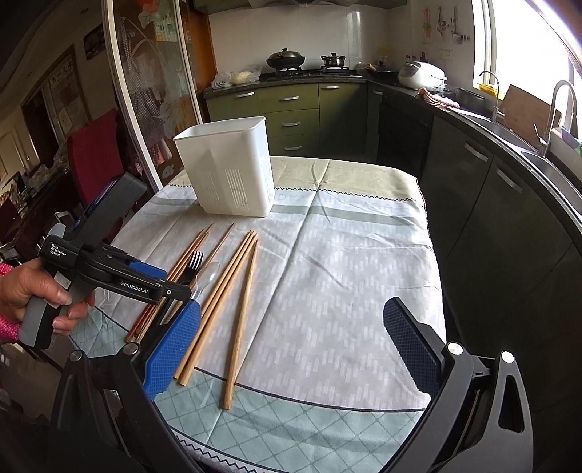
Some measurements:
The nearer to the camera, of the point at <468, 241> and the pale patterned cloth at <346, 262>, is the pale patterned cloth at <346, 262>.
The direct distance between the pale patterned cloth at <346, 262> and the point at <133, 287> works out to 25.2 cm.
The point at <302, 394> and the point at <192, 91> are 170.0 cm apart.
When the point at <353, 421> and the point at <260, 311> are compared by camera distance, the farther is the point at <260, 311>.
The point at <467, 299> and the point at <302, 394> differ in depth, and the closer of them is the point at <302, 394>.
